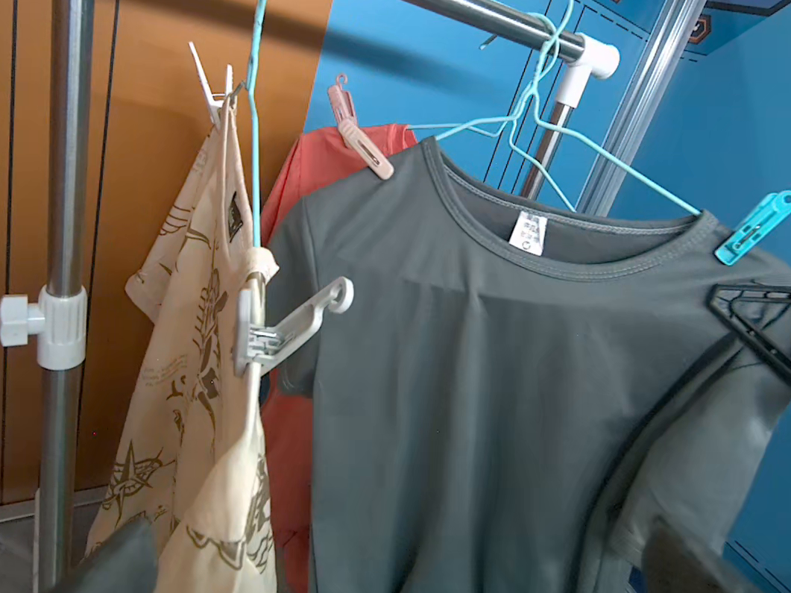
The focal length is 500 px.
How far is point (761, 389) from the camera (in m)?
0.330
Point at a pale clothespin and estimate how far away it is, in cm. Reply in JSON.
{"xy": [347, 122], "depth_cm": 49.1}
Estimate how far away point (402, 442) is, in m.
0.430
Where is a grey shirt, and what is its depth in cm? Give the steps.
Pixel: (496, 377)
Edges: (314, 405), (761, 454)
Span in pixels = sqrt((761 - 314)^2 + (454 - 405)^2) = 450 px
True span: about 33.0 cm
Distance from the camera = focal length * true span / span in pixels = 500 * 33.0 / 450 = 36.7 cm
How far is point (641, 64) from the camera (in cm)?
84.2
